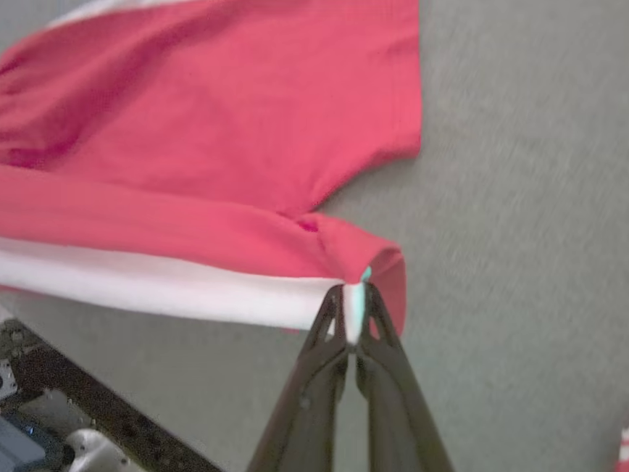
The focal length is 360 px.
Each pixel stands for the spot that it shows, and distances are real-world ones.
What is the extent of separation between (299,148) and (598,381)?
0.227m

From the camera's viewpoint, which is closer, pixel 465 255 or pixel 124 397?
pixel 465 255

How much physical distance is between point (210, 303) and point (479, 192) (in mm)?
172

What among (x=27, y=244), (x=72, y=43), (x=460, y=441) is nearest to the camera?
(x=27, y=244)

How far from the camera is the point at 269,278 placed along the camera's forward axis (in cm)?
13.6

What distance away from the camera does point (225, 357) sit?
0.815 feet

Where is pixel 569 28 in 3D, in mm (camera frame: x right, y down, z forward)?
(175, -142, 227)

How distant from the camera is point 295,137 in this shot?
0.229 m

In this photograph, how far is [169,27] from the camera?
0.244 metres

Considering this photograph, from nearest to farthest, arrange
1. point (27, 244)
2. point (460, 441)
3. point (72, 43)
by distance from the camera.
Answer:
1. point (27, 244)
2. point (460, 441)
3. point (72, 43)

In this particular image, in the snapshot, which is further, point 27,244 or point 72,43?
point 72,43

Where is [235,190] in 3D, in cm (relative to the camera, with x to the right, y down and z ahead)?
(-5.0, -2.9, 23.5)

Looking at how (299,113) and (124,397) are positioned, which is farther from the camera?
(124,397)

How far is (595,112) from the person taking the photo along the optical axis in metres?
0.214

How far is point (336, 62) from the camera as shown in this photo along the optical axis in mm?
228

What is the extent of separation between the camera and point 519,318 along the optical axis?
0.207 m

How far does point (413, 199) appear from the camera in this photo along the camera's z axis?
8.92 inches

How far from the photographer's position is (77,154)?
0.866 ft

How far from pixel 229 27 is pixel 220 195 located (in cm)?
11.6

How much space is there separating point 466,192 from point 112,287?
196 millimetres

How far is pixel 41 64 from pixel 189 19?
0.113 meters

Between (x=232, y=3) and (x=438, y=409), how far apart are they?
0.295 metres

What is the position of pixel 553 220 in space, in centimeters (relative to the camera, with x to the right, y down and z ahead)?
(14.8, -0.9, 20.9)
